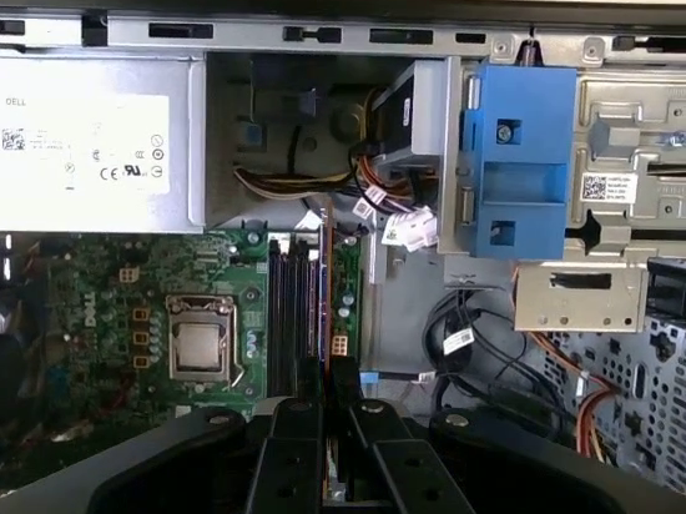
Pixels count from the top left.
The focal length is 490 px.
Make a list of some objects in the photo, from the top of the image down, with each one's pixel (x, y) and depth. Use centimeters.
- blue plastic drive bracket: [518, 139]; 21.0 cm
- orange wire bundle: [398, 190]; 34.8 cm
- black RAM slot: [275, 283]; 36.5 cm
- black RAM slot: [298, 305]; 36.5 cm
- black cable bundle: [454, 310]; 38.0 cm
- black RAM slot: [285, 312]; 36.7 cm
- black RAM slot: [312, 334]; 36.4 cm
- black RAM slot: [302, 342]; 36.9 cm
- black RAM slot: [288, 346]; 37.0 cm
- orange wire bundle: [588, 444]; 25.6 cm

